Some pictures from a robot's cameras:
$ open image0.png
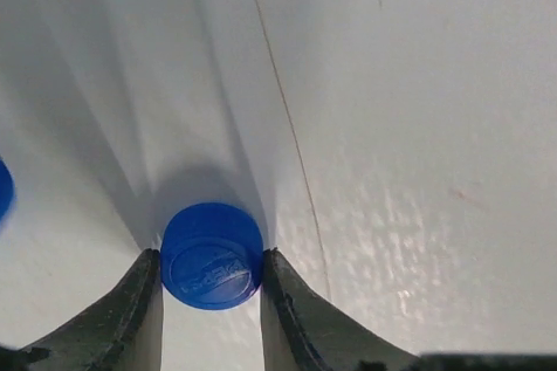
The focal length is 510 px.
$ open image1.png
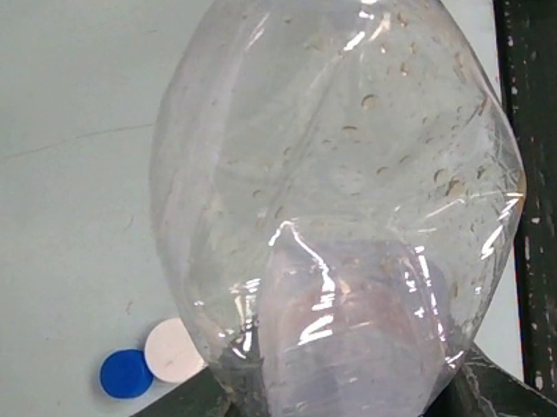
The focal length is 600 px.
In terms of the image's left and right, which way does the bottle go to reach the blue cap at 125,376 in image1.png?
left
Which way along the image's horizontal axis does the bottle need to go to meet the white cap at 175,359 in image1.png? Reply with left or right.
left
